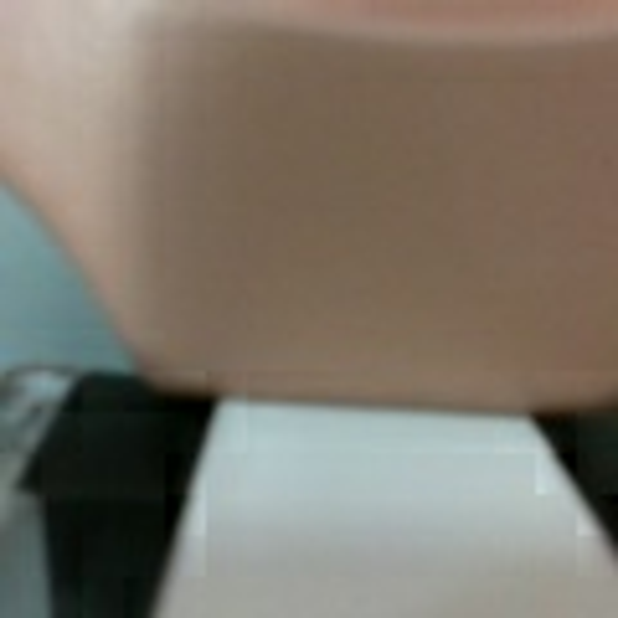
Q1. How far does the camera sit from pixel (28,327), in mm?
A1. Close to 183 mm.

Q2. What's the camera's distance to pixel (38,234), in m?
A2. Looks like 0.18 m.

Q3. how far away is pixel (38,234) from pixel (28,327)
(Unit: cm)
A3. 2 cm

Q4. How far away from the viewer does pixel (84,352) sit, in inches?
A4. 7 in.

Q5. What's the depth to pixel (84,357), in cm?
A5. The camera is 19 cm from pixel (84,357).

